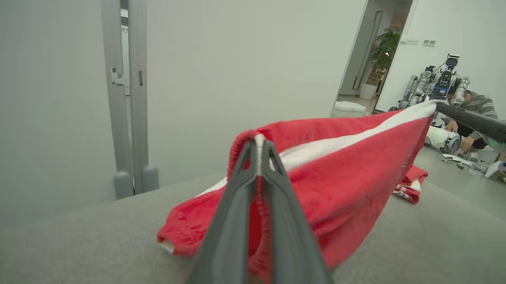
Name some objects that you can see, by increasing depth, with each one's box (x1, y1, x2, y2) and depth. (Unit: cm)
- humanoid robot: [389, 54, 470, 153]; 192.4 cm
- green potted plant: [359, 28, 400, 100]; 360.8 cm

